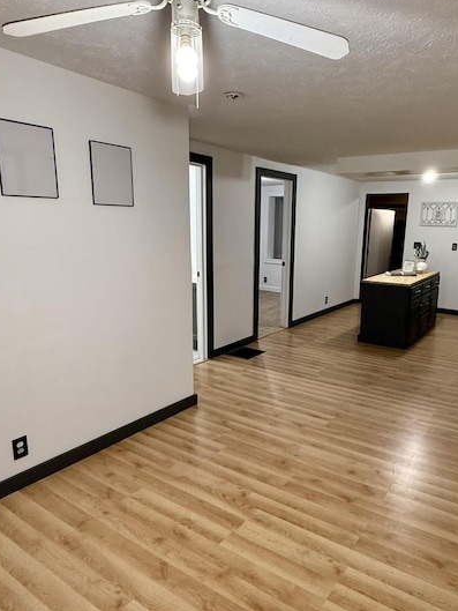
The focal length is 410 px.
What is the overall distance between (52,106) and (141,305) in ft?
4.25

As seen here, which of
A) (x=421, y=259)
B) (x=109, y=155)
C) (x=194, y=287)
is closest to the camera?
(x=109, y=155)

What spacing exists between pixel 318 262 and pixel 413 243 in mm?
1935

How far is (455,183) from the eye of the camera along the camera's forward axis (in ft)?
21.0

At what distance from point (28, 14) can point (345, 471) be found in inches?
111

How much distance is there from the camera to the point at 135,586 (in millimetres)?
1828

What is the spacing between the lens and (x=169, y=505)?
2.34 metres

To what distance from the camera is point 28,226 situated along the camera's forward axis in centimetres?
240

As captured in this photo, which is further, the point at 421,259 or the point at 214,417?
the point at 421,259

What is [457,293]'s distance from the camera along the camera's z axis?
21.8ft

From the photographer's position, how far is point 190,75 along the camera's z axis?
132 cm

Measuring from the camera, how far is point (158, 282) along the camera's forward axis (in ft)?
10.3

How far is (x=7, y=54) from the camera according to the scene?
2.22m

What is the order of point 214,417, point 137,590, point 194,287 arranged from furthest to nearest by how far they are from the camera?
point 194,287
point 214,417
point 137,590

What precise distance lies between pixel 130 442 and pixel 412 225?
611 cm

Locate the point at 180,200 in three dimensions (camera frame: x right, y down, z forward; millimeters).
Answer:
(-334, -781, 3167)

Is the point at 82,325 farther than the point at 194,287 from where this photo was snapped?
No

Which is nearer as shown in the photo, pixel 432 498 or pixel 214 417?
pixel 432 498

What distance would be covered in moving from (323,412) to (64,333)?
6.74 feet

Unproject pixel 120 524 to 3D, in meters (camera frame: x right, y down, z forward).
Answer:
(-0.54, 1.14, 2.21)

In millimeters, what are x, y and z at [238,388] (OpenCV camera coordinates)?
(115, 792, 3928)

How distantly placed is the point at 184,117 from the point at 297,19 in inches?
62.2

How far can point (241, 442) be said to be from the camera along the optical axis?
2.96 m
